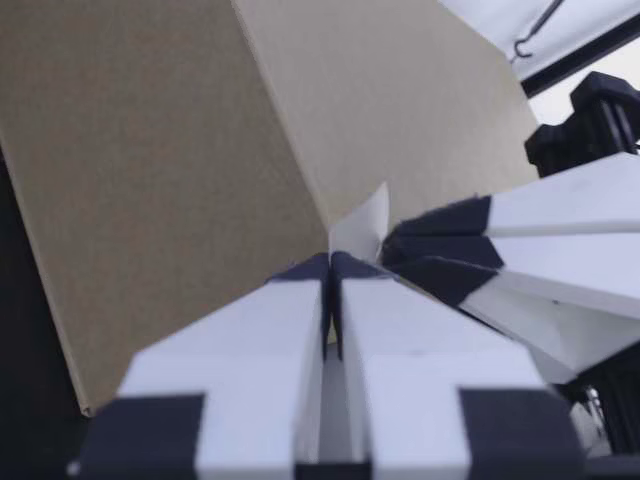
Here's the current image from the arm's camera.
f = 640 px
Depth reading at point <252, 228>? Measure in inches.
7.5 in
Compare point <316, 31> with point <283, 212>: which one is closer to the camera?
point <283, 212>
How long would a straight line from point <147, 249> to point <387, 166> be? Measure in inches.
3.5 in
What is the distance between the camera and point <127, 228>? Measure in inches.
8.5 in
how far point <42, 183> from point <316, 31>
Measure in inches.
4.5 in
How far away does point <42, 183> sit from the point where this was shot? Measure in inches.
9.2 in
i need the depth for point <387, 166>
Measure in inches.
9.0 in
Estimate how far from the lens point <147, 249> is. Measure in inches.
8.3 in
